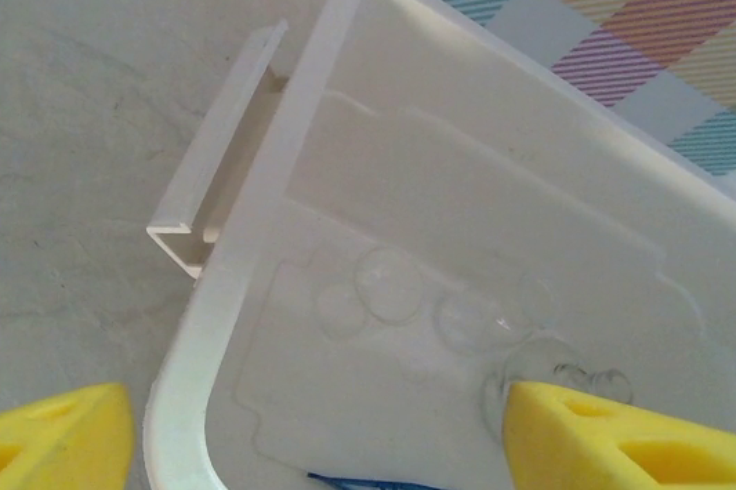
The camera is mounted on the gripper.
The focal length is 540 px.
- I need to know whether the faint glassware seen at (544, 358) is less than 58 centimeters from the hand's fingertips.
- yes
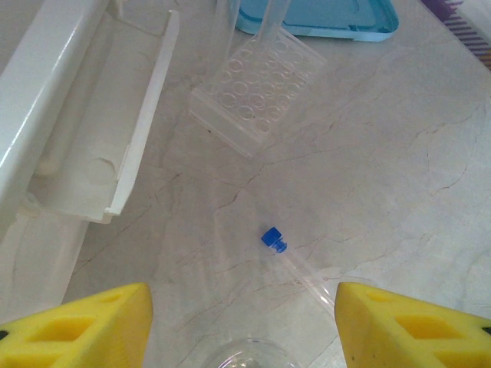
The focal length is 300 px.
- I need to know whether the blue lid seen at (355, 19) is less than 90 centimeters from the hand's fingertips.
- yes
